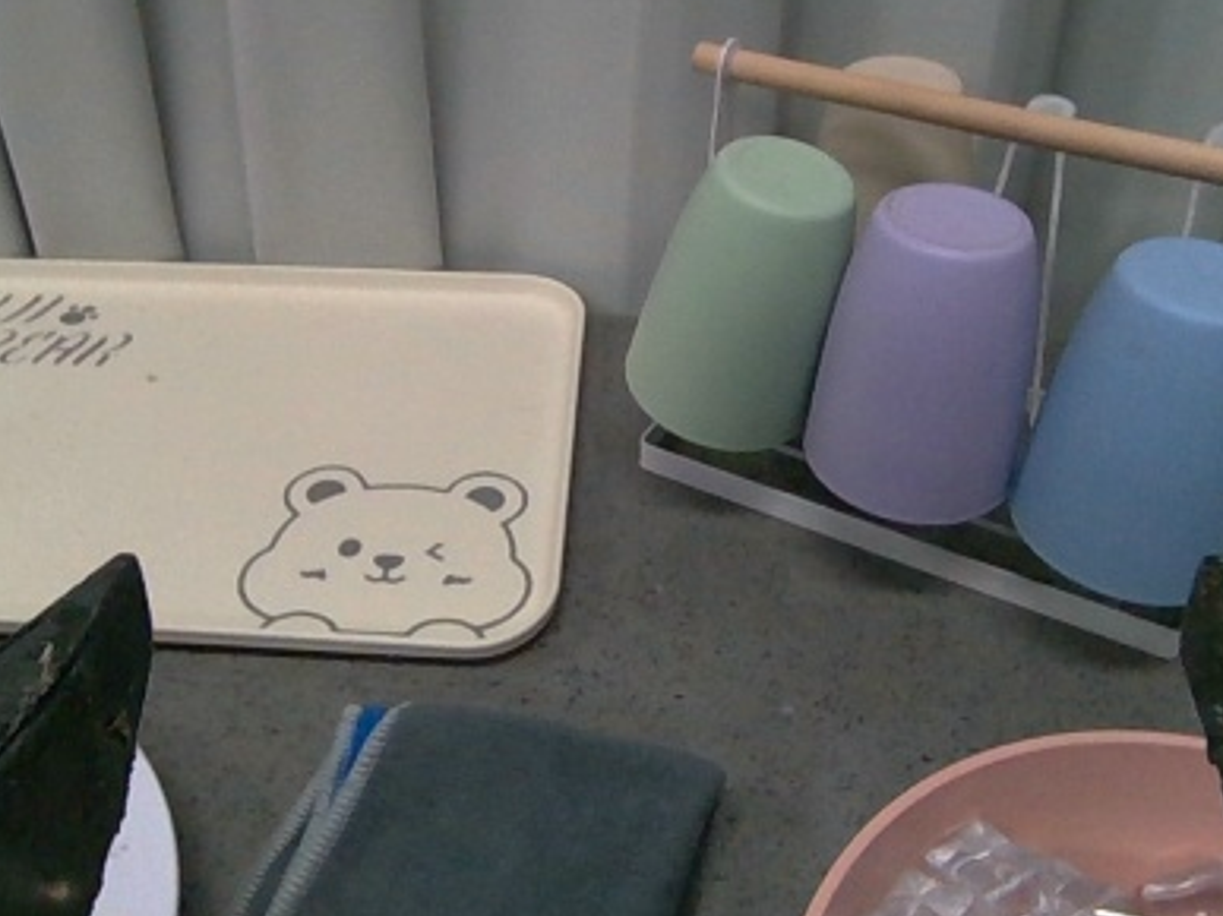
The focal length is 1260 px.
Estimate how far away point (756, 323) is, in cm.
46.6
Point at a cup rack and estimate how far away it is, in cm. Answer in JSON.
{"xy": [984, 557], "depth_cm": 48.7}
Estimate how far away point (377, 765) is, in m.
0.399
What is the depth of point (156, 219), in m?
0.691
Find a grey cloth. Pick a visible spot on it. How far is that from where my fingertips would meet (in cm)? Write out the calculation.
Where the fingertips would meet: at (637, 588), depth ~ 10.0 cm
Grey cloth: at (469, 882), depth ~ 36.5 cm
Ahead = object depth - fingertip depth = 36.5 - 10.0 = 26.5 cm
Right of the fingertips ~ -2.8 cm
Down from the fingertips ~ 14.6 cm
Total distance = sqrt(ahead**2 + right**2 + down**2) = sqrt(26.5**2 + (-2.8)**2 + 14.6**2) = 30.4 cm
